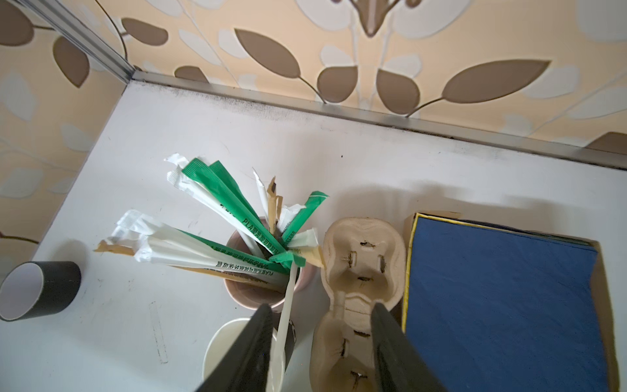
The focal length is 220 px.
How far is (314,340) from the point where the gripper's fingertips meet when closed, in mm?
216

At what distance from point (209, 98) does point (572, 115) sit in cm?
62.0

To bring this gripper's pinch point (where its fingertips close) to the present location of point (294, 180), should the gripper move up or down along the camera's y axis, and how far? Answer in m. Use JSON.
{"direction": "up", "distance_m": 0.066}

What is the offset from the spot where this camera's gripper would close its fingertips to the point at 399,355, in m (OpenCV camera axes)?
(0.024, -0.004, -0.029)

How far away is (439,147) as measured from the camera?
0.370 meters

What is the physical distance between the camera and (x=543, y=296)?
255mm

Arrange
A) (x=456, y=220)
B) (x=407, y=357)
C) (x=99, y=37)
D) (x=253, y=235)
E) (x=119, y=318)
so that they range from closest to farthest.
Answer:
1. (x=407, y=357)
2. (x=253, y=235)
3. (x=456, y=220)
4. (x=119, y=318)
5. (x=99, y=37)

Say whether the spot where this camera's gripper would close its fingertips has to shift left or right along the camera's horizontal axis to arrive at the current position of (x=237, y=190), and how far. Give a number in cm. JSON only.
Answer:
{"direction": "left", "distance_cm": 7.2}

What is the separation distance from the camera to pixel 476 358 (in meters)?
0.249

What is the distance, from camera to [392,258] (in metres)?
0.266

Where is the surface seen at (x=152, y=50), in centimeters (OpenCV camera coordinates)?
(-35.6, -27.4, 46.1)

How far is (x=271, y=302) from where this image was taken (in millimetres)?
243

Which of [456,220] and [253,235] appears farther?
[456,220]

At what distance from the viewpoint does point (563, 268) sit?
0.259 metres

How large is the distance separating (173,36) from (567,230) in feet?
2.300

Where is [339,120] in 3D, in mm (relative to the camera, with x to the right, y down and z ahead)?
(34, -122, 410)

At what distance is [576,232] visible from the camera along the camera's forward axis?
309 mm

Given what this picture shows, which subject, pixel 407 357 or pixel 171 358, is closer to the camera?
pixel 407 357

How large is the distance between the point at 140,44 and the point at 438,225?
2.110ft

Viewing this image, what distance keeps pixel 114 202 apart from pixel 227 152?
243mm

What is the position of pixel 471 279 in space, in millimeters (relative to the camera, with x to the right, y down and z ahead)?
(184, 103, 270)

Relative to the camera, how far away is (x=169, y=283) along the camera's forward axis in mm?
371

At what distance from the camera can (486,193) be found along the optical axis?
0.340 metres

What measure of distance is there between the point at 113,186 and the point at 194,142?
0.598ft

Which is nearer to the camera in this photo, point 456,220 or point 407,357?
point 407,357

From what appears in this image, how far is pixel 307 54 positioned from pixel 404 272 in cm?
32.9

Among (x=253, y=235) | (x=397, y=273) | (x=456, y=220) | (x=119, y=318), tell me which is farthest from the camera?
(x=119, y=318)
